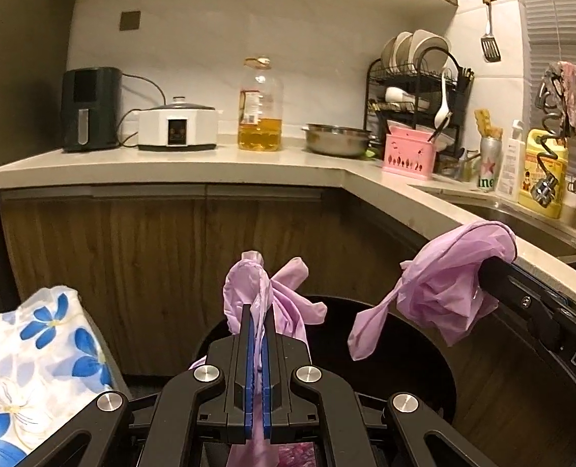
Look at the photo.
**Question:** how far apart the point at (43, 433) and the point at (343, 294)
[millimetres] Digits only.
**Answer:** 735

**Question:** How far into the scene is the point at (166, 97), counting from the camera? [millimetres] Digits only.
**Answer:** 1086

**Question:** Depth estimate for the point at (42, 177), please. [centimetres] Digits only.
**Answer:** 58.6

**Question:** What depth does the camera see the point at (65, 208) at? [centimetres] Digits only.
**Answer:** 64.1

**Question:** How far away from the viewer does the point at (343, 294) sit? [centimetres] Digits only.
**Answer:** 80.8

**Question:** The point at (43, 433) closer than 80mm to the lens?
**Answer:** No.

